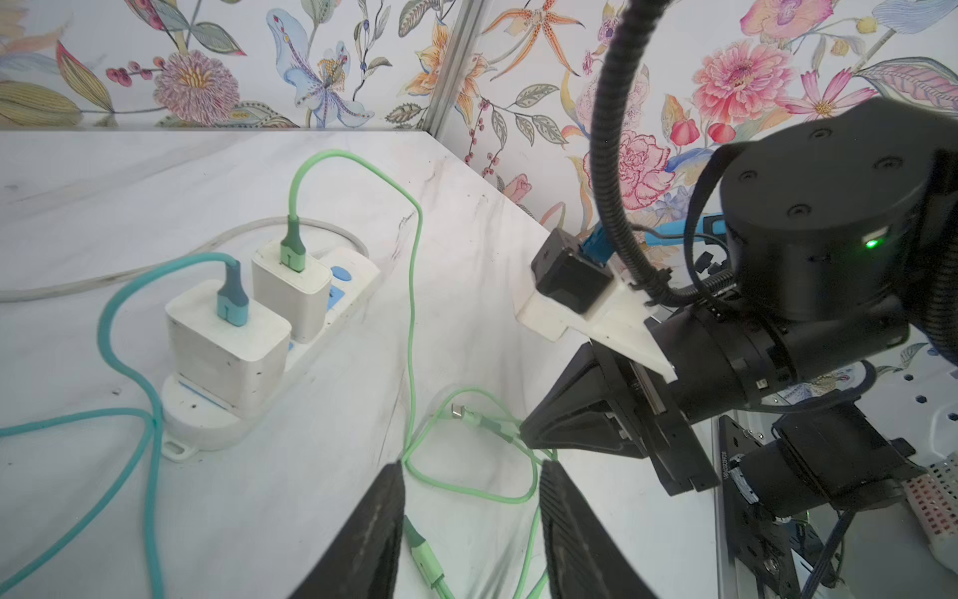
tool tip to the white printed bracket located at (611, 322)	11 cm
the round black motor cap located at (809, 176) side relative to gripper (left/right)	Right
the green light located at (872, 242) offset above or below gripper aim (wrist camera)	Up: 5 cm
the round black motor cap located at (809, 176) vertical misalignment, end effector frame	Up: 7 cm
